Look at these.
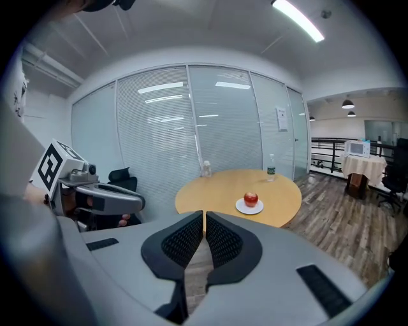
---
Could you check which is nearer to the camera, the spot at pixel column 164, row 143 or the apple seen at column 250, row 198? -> The apple seen at column 250, row 198.
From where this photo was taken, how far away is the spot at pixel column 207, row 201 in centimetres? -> About 61 centimeters.
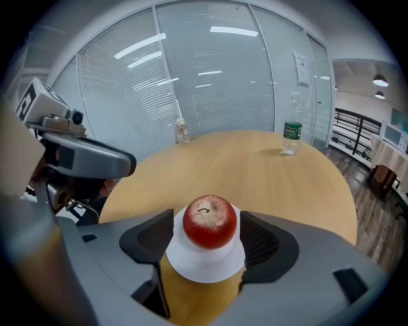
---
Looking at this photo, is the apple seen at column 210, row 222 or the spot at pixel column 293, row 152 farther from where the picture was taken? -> The spot at pixel column 293, row 152.
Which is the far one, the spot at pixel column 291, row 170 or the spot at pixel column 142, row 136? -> The spot at pixel column 142, row 136.
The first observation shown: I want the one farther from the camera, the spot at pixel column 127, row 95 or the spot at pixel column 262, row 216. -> The spot at pixel column 127, row 95.
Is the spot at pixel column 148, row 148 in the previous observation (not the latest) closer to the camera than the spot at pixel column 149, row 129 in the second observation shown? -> Nope.
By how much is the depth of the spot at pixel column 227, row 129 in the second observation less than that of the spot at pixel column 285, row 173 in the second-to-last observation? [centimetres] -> 79 centimeters.
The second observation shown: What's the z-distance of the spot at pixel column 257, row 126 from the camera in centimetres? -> About 97 centimeters.
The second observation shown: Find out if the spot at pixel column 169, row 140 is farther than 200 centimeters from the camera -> Nope.
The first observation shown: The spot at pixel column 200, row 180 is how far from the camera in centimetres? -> About 101 centimeters.
